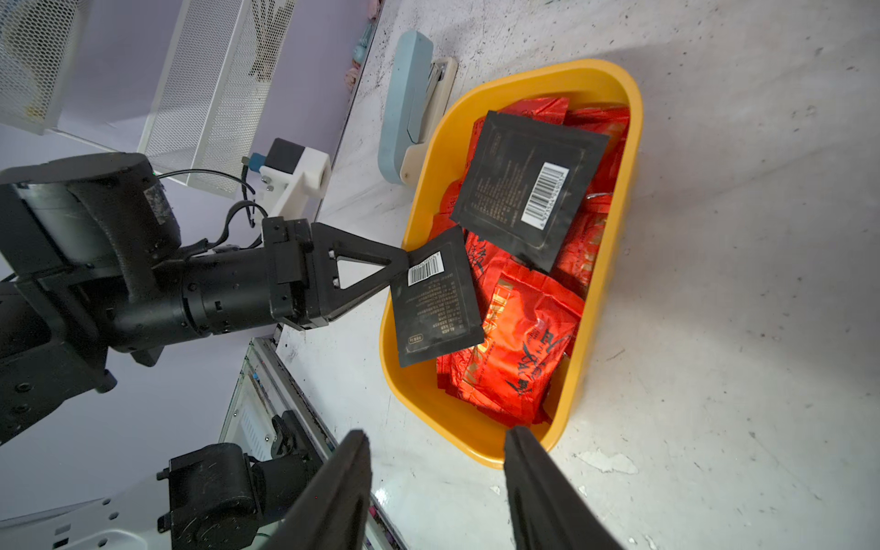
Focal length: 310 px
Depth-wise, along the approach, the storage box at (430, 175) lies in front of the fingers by 0.221 metres.
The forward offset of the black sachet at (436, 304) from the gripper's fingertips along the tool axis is 0.139 metres.
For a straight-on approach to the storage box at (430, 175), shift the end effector 0.006 metres to the left and 0.033 metres up.
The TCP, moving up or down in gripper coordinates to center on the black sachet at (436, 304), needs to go 0.041 metres down.
